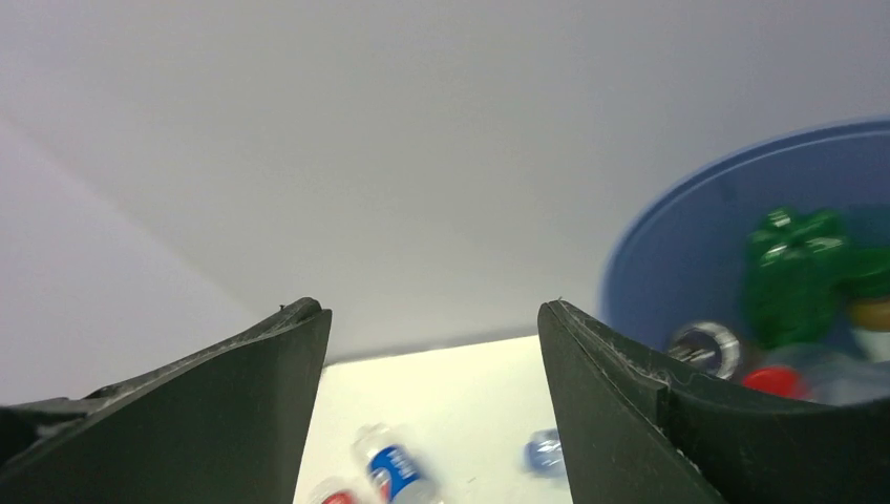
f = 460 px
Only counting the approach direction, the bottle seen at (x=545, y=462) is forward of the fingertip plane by 67 millimeters.
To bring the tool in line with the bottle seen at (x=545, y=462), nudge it right.
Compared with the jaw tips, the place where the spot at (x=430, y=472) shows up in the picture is lower.
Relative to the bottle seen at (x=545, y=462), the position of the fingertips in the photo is higher.
